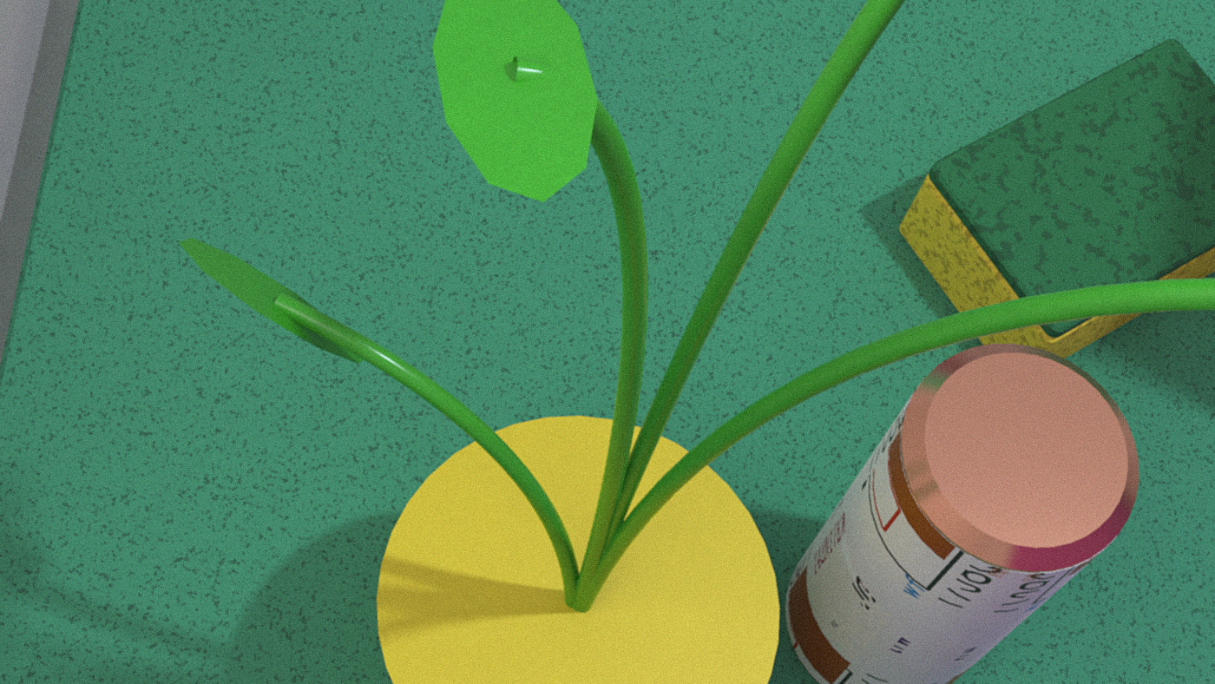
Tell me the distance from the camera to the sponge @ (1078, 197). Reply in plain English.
The distance between the lens and the sponge @ (1078, 197) is 545 mm.
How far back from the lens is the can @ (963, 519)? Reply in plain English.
The can @ (963, 519) sits 398 mm from the camera.
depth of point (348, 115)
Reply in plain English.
Point (348, 115) has a depth from the camera of 574 mm.
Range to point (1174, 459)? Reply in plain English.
Measured from the camera, point (1174, 459) is 558 mm away.
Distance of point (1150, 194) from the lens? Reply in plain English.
The z-distance from the camera to point (1150, 194) is 548 mm.
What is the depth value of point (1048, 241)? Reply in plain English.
In this image, the depth of point (1048, 241) is roughly 537 mm.
